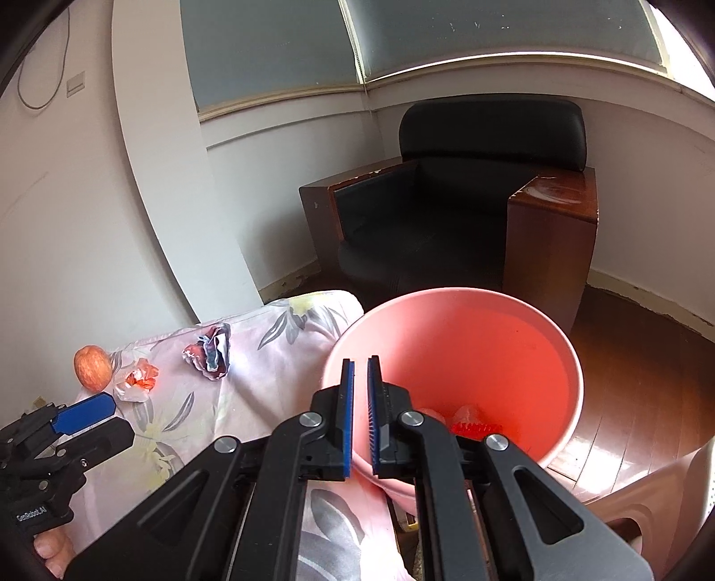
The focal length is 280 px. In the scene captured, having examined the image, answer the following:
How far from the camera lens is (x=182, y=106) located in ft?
2.050

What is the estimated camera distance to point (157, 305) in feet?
2.960

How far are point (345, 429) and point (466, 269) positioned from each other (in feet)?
2.059

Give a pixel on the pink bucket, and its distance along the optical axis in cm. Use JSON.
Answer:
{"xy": [559, 349], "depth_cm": 19.9}

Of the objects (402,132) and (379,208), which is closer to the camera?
(379,208)

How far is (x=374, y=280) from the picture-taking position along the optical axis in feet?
2.529

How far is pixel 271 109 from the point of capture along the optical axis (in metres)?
1.003

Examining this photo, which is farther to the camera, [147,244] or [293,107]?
[293,107]

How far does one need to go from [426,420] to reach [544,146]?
1014 mm

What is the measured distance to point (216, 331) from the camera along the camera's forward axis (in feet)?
1.055

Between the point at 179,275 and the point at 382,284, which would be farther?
the point at 179,275

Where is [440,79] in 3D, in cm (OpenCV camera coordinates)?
(37.2, -97.8, 93.6)

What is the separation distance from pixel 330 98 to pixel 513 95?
89.2cm

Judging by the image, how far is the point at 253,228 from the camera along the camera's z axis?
1.212 m

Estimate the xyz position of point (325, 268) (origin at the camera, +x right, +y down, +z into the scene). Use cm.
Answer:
(-13.0, -9.8, 106.7)

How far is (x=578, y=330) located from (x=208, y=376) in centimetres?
108.3

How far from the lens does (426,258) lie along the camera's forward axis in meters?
0.708

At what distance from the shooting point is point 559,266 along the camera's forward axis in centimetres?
40.8
